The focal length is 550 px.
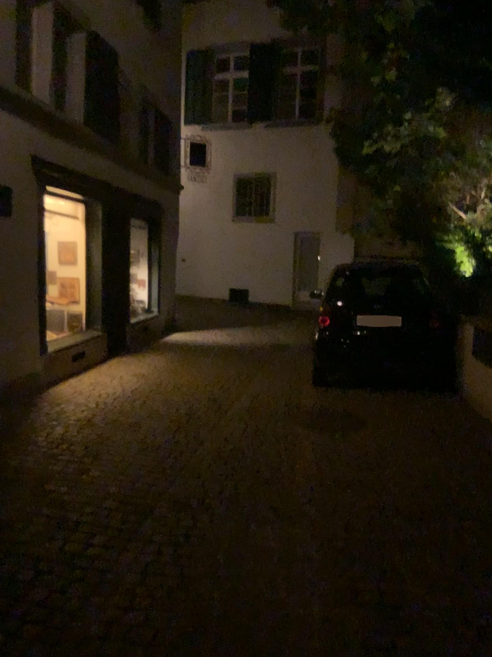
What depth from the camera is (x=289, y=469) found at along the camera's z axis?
4074 millimetres

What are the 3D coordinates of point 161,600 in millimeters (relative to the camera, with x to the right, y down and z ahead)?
(-372, 1241, 2467)

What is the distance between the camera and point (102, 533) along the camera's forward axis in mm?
3051

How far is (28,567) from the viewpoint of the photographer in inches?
106

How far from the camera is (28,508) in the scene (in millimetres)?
3277

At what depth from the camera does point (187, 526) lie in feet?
10.4

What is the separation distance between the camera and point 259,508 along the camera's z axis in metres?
3.41

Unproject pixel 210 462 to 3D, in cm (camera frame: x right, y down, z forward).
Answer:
(-26, 107, 421)

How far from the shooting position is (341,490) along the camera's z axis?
3713mm

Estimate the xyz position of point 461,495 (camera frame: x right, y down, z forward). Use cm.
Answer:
(142, 114, 364)

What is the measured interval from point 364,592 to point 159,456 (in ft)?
6.96

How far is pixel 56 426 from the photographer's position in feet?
15.5

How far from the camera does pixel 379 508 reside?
11.3 ft

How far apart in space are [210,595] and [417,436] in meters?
2.74
